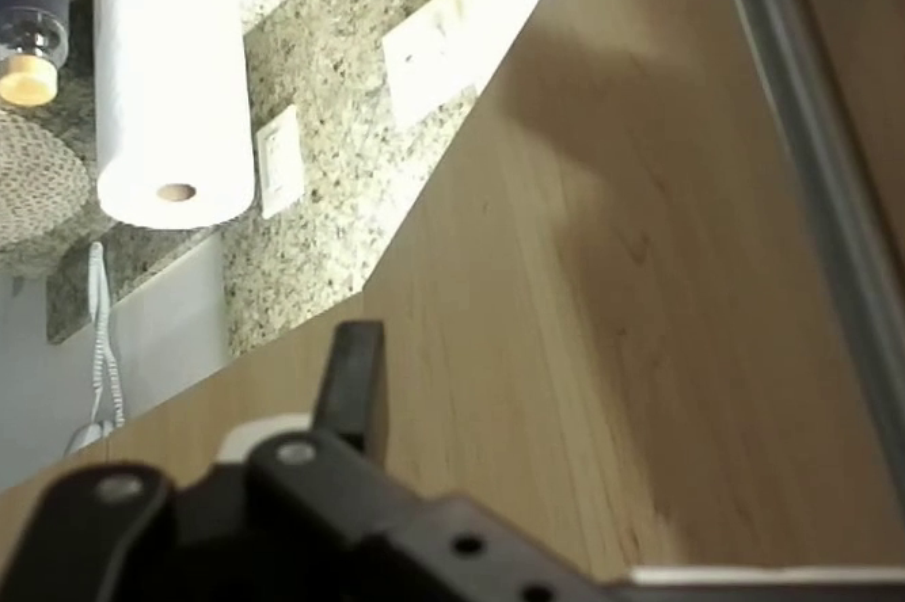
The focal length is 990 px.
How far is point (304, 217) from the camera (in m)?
1.10
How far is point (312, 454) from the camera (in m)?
0.11
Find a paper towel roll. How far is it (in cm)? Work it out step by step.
Pixel: (177, 179)
Opposite edges: (95, 78), (246, 76)
Span in the image = √((246 - 95)² + (78 - 76)²) = 151 px
Real span ≈ 15.2 cm
Depth = focal length × real span / span in the image = 990 × 15.2 / 151 = 99.7 cm
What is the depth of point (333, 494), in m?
0.11
